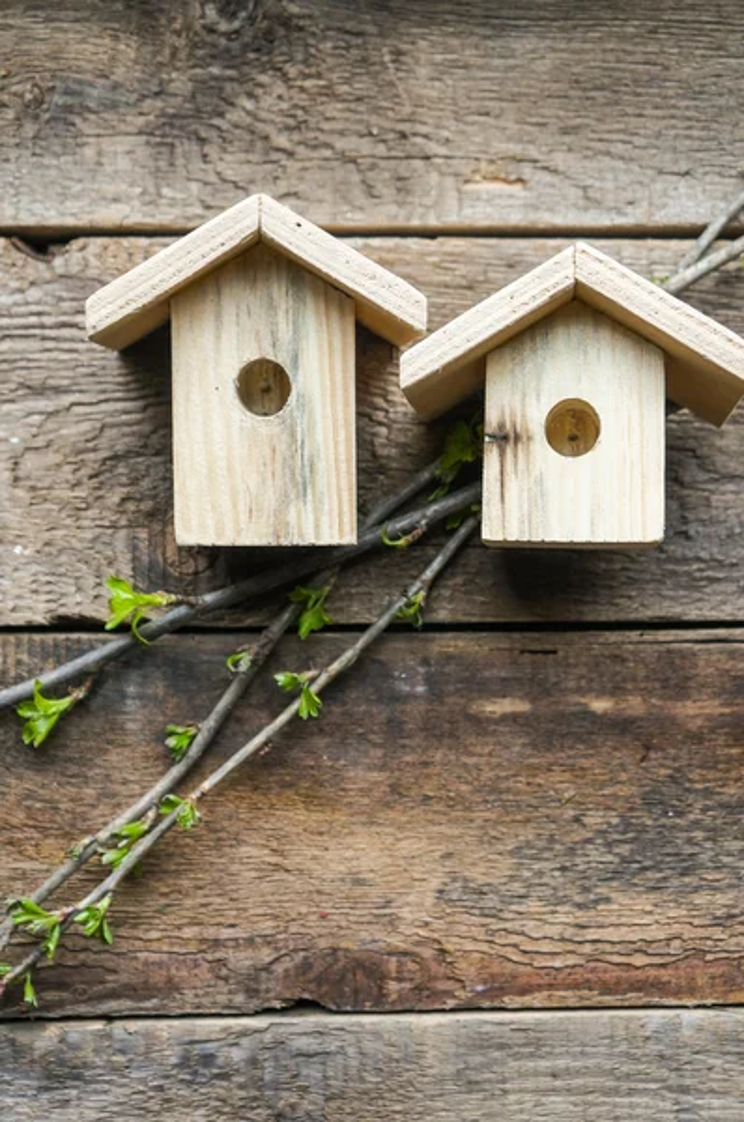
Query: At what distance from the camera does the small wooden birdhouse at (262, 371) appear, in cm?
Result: 61.2
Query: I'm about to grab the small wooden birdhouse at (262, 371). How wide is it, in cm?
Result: 9.9
